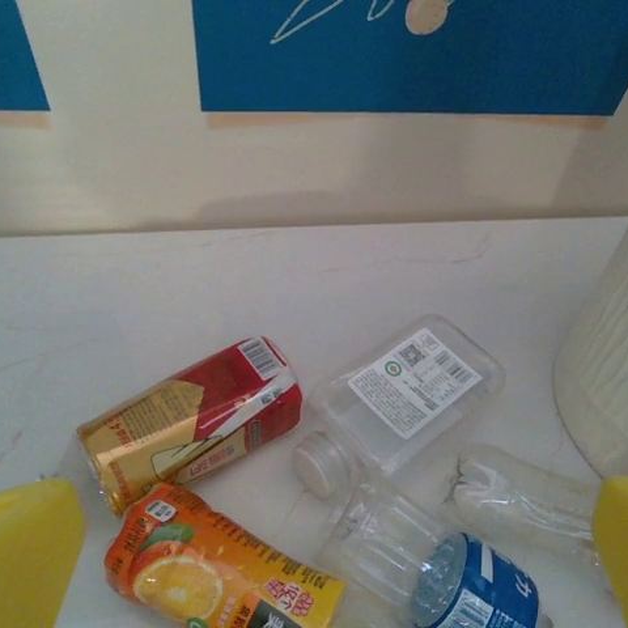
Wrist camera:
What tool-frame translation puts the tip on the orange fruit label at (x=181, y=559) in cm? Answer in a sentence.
Travel 8.0 cm to the left, 16.1 cm down and 11.6 cm forward.

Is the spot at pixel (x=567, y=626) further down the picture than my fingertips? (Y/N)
Y.

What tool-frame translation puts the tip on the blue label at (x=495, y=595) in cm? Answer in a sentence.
Travel 8.6 cm to the right, 18.0 cm down and 11.0 cm forward.

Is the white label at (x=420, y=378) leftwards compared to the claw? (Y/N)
N

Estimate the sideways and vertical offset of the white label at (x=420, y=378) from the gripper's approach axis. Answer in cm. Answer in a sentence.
The in-plane displacement from the gripper axis to the white label at (x=420, y=378) amounts to 6.3 cm to the right and 13.4 cm down.

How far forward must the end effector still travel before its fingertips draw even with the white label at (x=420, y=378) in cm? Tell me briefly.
About 25.0 cm along the axis.

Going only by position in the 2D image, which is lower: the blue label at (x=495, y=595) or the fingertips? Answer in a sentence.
In the 2D image, the blue label at (x=495, y=595) appears lower than the fingertips.

